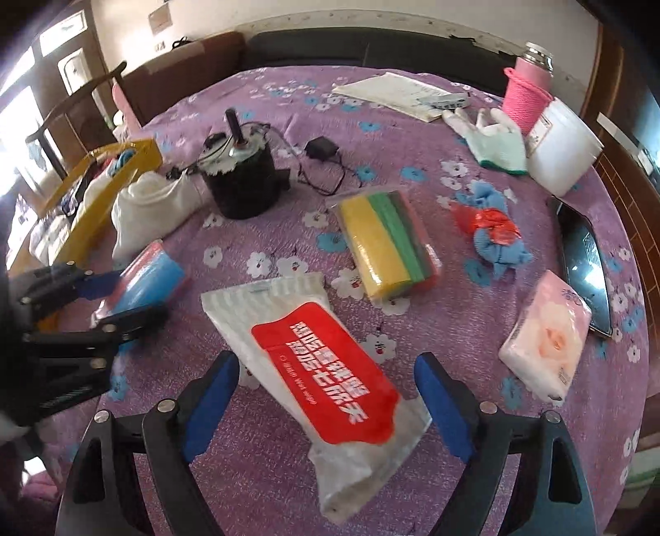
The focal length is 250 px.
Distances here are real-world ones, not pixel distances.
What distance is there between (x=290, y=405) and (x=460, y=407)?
0.065 meters

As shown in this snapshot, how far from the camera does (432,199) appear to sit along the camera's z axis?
0.194 m

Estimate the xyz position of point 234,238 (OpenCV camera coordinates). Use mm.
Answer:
(-71, -35, 184)

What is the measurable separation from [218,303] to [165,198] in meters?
0.126

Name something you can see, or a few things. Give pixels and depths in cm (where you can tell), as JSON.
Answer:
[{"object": "pink tissue pack", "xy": [545, 330]}, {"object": "red label", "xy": [326, 363], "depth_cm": 10.7}, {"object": "wooden chair", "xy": [70, 111]}, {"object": "dark sofa", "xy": [330, 45]}, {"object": "phone", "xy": [586, 256]}]

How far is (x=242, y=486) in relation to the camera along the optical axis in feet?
0.327

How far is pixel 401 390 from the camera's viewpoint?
0.408 ft

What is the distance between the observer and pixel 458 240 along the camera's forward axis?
172 mm

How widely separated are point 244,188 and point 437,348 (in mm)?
169

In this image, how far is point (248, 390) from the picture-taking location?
0.422 ft

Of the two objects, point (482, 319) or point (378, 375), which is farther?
point (482, 319)

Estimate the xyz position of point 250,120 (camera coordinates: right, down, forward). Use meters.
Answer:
(-0.108, -0.234, 0.294)

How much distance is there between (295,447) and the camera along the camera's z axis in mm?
112

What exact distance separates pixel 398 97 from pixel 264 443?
468mm

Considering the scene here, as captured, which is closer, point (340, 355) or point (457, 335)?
point (340, 355)

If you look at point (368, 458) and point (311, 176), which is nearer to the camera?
point (368, 458)

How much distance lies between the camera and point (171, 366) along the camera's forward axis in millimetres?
135

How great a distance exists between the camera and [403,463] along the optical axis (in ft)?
0.341
